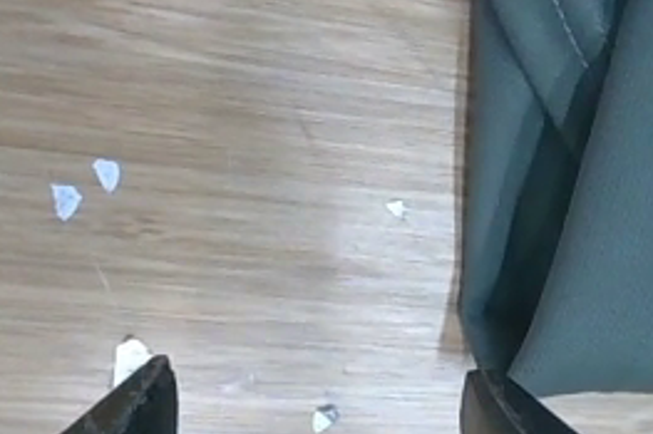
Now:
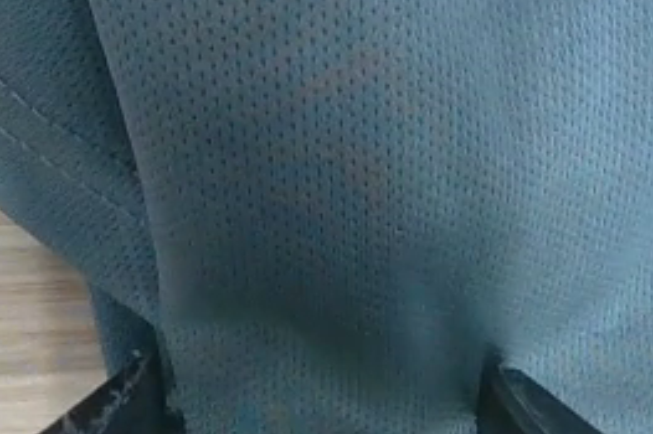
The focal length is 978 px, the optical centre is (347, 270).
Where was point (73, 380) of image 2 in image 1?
[457, 202]
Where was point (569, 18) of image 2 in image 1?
out of view
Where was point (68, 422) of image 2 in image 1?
on the gripper
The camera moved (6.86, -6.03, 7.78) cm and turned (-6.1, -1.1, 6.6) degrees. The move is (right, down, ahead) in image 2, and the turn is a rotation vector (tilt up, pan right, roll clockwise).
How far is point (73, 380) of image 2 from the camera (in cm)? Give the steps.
In image 1: (457, 202)
Lens distortion: small
Corrected for the turn = (457, 202) rotated by (6.1, 1.1, -6.6) degrees = (463, 83)
Shift in x = 463 - 73 = 390 px
Pixels from centre = 463 - 347 = 116 px
Depth = (focal length * move right - pixels from centre * move ahead) / shift = (978 * 6.86 - 116 * 7.78) / 390 = (6709.08 - 902.48) / 390 = 5806.6 / 390 = 14.9 cm
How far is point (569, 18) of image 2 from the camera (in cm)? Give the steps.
In image 1: out of view, so can't triangulate
Depth ≈ 11.5 cm
